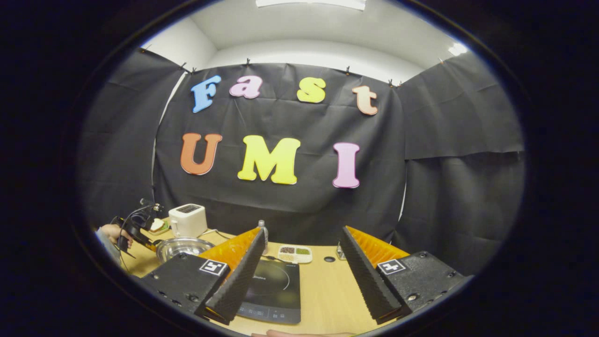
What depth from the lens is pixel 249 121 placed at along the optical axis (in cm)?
91.5

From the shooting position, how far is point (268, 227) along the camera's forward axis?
861mm

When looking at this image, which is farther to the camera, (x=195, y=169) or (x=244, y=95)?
(x=244, y=95)

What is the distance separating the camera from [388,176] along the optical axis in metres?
0.873

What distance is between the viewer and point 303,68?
95.6 centimetres

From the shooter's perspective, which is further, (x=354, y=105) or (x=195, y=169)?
(x=354, y=105)

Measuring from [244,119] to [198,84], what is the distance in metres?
0.690

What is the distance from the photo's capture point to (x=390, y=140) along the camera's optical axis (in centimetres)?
89.1

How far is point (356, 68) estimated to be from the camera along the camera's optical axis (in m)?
0.990

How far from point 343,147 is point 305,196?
16.29 inches

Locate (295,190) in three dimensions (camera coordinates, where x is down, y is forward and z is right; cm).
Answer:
(12.3, 88.7, -3.2)

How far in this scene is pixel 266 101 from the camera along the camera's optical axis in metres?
0.929

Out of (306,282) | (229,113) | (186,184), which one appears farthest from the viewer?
(229,113)

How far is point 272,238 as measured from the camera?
0.859 meters

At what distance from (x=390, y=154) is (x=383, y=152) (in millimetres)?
52

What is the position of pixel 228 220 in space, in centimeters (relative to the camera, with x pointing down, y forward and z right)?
(35.6, 84.3, -46.3)

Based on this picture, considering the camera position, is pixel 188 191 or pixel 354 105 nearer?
pixel 188 191

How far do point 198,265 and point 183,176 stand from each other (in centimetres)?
102.1

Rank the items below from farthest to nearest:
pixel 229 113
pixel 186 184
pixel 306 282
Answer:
pixel 229 113 → pixel 186 184 → pixel 306 282

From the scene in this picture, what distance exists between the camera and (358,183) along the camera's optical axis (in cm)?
87.7

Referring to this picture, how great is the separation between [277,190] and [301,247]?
1.326 ft

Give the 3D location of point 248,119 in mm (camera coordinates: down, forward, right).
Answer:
(-406, 916, -350)

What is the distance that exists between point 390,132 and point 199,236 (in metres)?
1.418
